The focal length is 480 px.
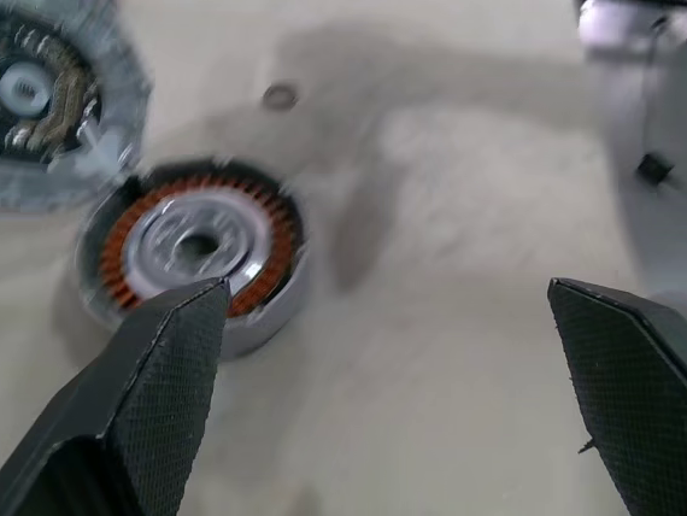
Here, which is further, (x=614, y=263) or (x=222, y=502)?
(x=614, y=263)

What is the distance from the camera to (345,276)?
0.197m

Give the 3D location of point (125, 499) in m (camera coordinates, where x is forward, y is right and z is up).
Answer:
(0.062, -0.028, -0.032)

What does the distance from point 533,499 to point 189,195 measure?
16.7 centimetres

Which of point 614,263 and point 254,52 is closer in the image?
point 614,263

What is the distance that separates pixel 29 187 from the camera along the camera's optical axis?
0.166m

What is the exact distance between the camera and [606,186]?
234 mm

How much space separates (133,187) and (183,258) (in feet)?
0.138

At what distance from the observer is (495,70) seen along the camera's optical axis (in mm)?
285

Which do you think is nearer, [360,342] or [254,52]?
[360,342]

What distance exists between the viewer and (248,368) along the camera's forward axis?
17.3 cm

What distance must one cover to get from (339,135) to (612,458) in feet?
0.649

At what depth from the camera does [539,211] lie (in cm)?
22.2

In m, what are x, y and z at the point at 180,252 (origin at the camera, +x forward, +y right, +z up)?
(0.184, -0.063, 0.002)

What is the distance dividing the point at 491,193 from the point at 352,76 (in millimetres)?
110

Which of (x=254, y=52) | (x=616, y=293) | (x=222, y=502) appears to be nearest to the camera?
(x=616, y=293)

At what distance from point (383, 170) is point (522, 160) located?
7.3 centimetres

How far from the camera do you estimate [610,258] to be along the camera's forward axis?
208 millimetres

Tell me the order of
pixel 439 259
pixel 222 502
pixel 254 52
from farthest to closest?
pixel 254 52, pixel 439 259, pixel 222 502

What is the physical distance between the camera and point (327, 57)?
28.4cm

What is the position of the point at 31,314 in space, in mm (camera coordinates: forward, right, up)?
(183, -120, -22)

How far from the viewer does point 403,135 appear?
9.76 inches

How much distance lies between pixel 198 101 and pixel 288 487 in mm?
199
